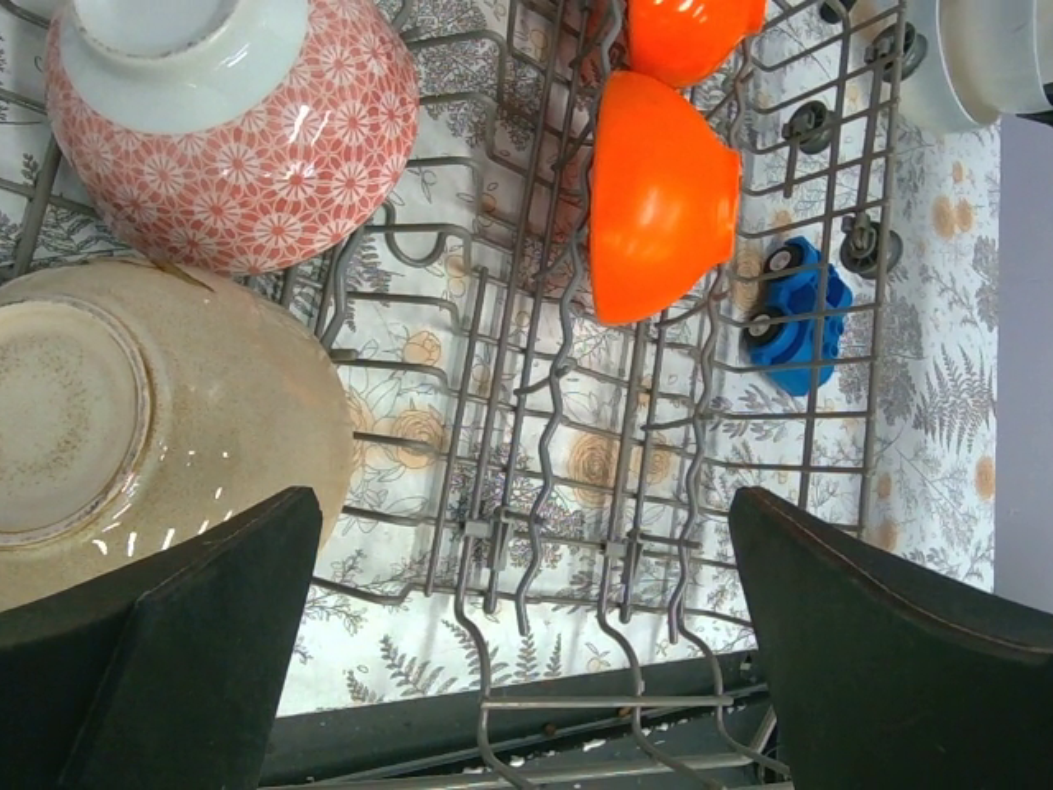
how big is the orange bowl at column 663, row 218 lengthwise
0.093 m
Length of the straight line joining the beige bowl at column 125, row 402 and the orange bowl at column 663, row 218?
0.203 m
